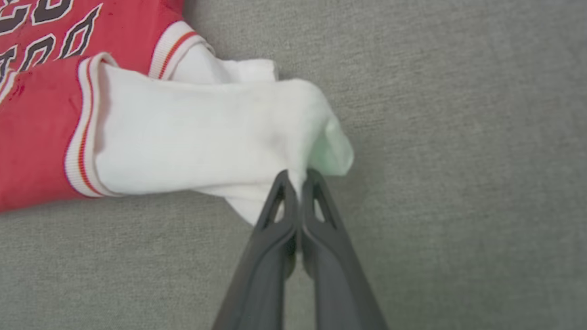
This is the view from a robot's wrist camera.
Tell me how far into the scene the counter at [508, 88] sits, measured from the camera.
A) 341 millimeters B) 90 millimeters C) 140 millimeters D) 219 millimeters

C) 140 millimeters

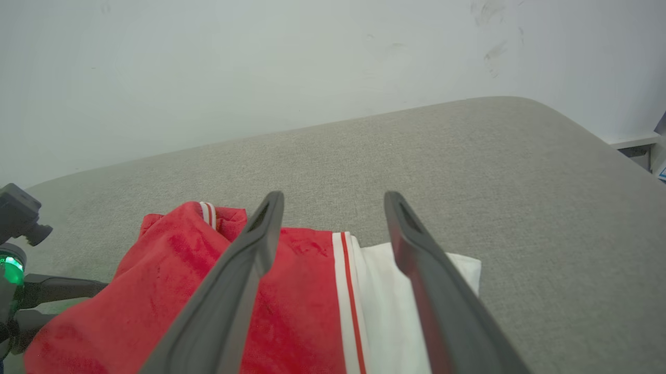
Tell me how far into the scene the spot at [88, 157] sits, measured from the camera.
A) 669 millimeters B) 1587 millimeters C) 1030 millimeters D) 2444 millimeters

A) 669 millimeters

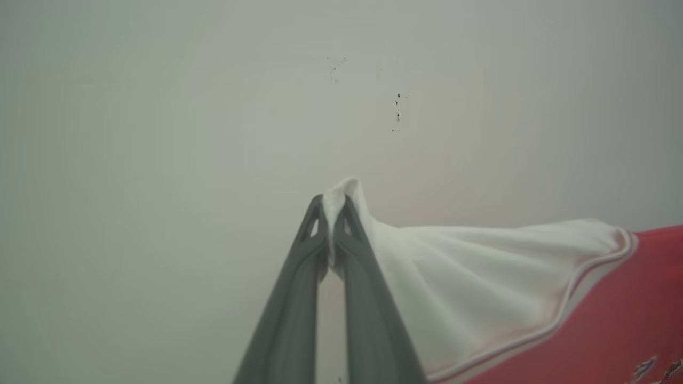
Tell me how far into the scene the spot at [219, 38] sits, measured from the camera.
A) 169 millimeters B) 384 millimeters C) 113 millimeters D) 255 millimeters

B) 384 millimeters

